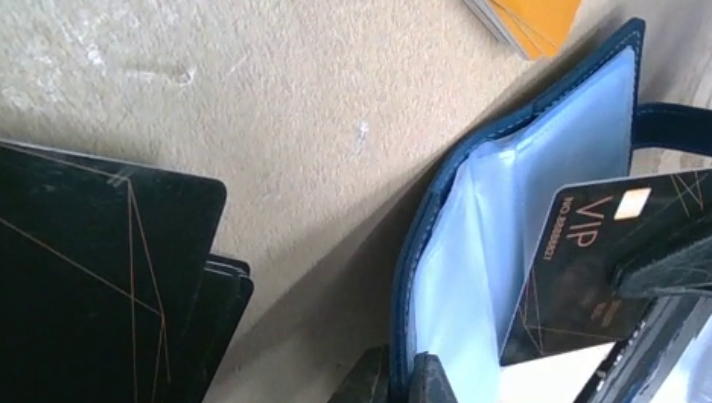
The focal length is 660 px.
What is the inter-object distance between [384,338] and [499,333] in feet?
0.140

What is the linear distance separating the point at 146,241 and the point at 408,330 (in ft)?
0.203

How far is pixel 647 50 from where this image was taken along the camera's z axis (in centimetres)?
23.3

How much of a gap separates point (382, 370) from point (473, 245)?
0.060 metres

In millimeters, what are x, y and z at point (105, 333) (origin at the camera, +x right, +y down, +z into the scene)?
(-38, 20, 103)

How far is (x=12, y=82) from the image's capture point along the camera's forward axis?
94mm

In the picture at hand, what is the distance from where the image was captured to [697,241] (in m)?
0.183

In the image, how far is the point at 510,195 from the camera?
0.178 meters

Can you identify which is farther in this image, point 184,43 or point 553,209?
point 553,209

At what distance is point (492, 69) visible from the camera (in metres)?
0.169

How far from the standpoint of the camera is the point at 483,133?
0.171m

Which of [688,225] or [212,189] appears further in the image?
[688,225]

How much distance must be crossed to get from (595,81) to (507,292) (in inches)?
2.68

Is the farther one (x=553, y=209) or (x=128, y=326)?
(x=553, y=209)

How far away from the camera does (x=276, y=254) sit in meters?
0.139

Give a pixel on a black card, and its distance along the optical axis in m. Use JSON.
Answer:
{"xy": [589, 265], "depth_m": 0.195}

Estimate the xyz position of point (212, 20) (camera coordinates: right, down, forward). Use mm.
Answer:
(-22, -29, 111)

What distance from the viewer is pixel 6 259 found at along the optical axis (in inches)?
3.50
